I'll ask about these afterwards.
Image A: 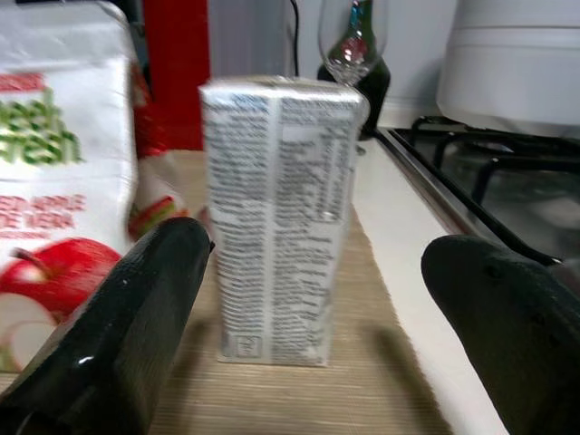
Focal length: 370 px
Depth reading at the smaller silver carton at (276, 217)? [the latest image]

Approx. 0.112 meters

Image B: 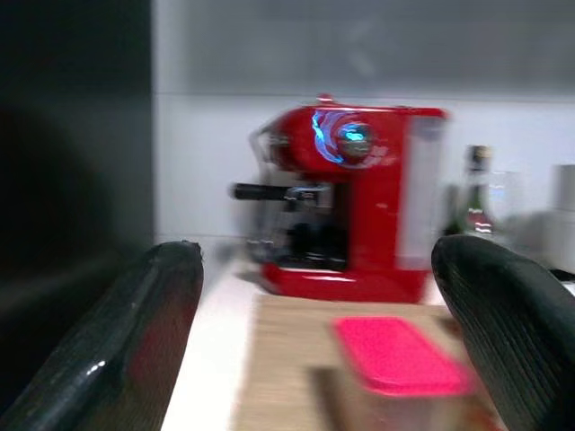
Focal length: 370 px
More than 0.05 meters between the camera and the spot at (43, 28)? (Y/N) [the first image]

Y

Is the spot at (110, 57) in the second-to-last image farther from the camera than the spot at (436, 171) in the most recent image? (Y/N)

N

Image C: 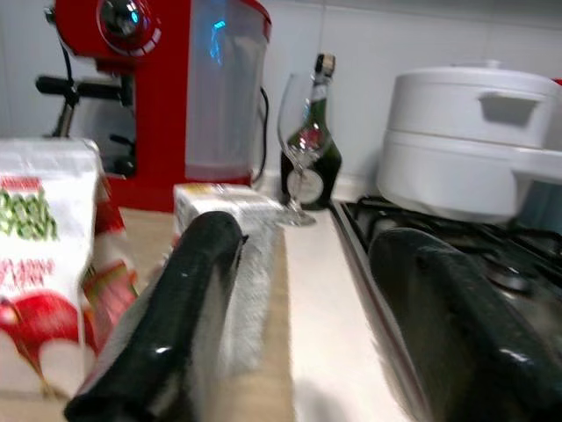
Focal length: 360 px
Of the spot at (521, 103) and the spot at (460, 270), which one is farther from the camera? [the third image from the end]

The spot at (521, 103)

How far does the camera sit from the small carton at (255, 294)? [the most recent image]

Approx. 0.185 meters

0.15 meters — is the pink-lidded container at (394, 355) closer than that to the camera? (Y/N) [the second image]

N

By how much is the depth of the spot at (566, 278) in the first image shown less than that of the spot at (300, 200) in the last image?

0.348 meters

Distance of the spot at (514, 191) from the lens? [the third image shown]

Approx. 0.393 meters

